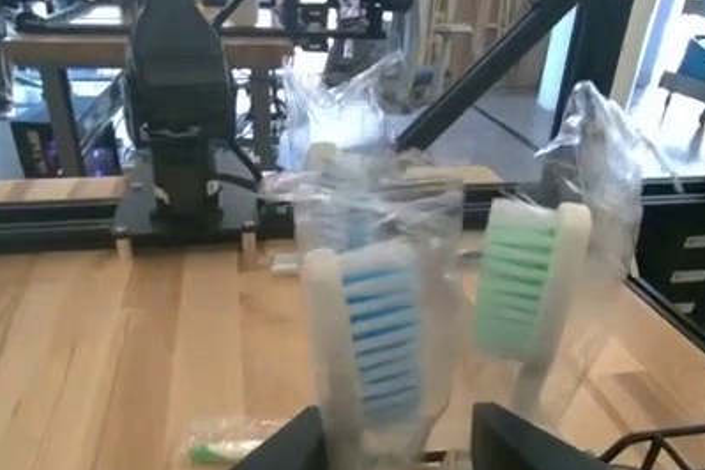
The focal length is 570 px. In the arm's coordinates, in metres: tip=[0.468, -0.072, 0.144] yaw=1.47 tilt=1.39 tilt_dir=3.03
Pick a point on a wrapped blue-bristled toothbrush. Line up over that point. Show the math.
Wrapped blue-bristled toothbrush: at (377, 348)
Spot straight below the gripper: (406, 417)
Gap right in the image ≈ -0.006 m
Gap up in the image ≈ 0.001 m
Image right, in the arm's axes = (cos(yaw), sin(yaw)) = (cos(1.47), sin(1.47)) = (0.101, 0.995)
Image up, in the arm's axes = (-sin(yaw), cos(yaw)) = (-0.995, 0.101)
Move = gap right × image right + gap up × image up = -0.006 × (0.101, 0.995) + 0.001 × (-0.995, 0.101) = (-0.002, -0.006) m
Goal = tip + move = (0.468, -0.072) + (-0.002, -0.006) = (0.466, -0.078) m
Distance to move = √((-0.002)² + (-0.006)²) = 0.006 m
Lined up to begin with (within 0.02 m)? 0.006 < 0.02, so yes
